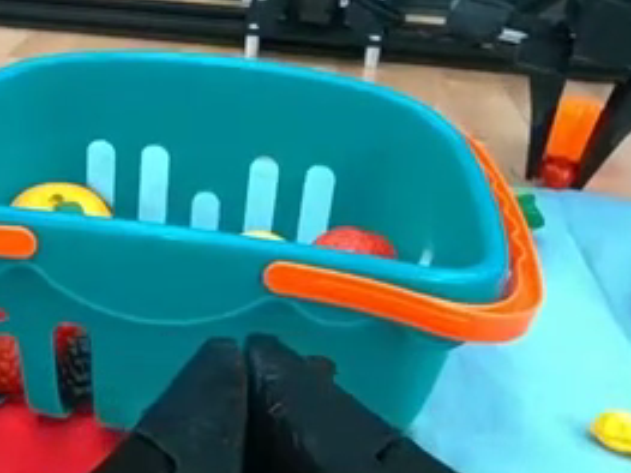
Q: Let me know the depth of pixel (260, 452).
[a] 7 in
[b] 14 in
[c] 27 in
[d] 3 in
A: d
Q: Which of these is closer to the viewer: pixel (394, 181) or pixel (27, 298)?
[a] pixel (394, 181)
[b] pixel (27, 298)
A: b
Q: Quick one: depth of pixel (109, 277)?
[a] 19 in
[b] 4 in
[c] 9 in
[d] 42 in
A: c
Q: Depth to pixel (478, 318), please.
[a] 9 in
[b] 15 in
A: a
